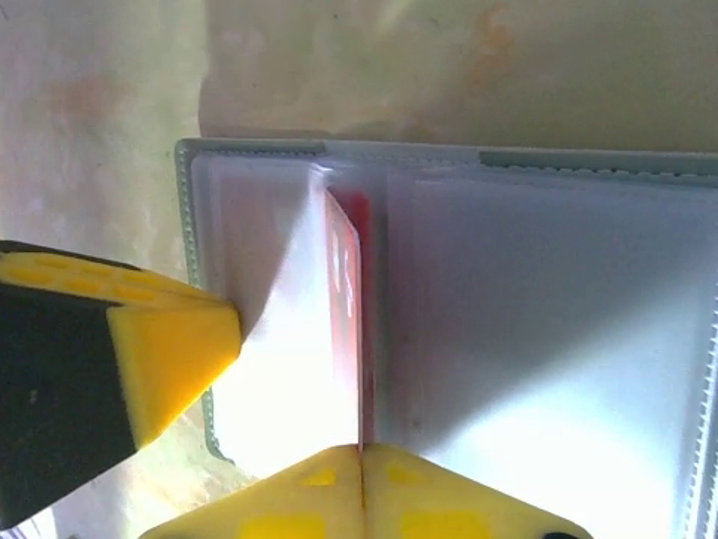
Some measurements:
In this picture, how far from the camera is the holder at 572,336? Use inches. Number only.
3.9

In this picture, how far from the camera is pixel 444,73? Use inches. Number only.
4.4

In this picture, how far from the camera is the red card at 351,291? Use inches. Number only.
5.0

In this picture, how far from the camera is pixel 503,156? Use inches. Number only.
4.2

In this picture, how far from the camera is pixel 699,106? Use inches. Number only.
3.3

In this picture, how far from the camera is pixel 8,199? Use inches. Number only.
11.9

